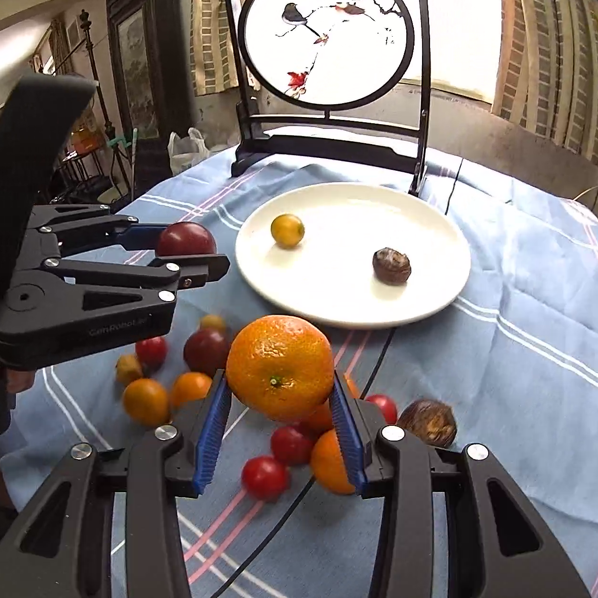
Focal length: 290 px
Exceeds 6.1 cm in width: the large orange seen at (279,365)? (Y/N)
N.
